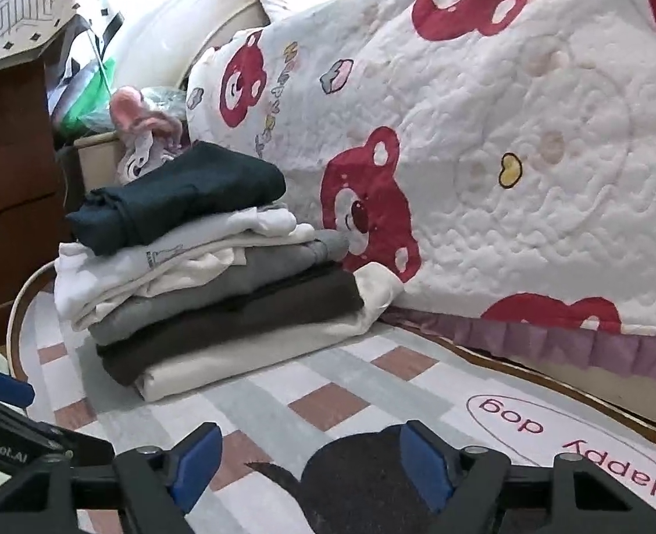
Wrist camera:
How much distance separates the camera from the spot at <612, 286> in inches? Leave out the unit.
15.2

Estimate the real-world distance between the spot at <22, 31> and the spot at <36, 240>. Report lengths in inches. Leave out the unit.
16.5

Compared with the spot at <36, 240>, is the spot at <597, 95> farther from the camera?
no

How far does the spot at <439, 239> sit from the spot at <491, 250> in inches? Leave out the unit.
3.4

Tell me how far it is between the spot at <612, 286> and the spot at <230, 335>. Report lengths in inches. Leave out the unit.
17.6

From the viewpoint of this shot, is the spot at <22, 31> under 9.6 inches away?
no

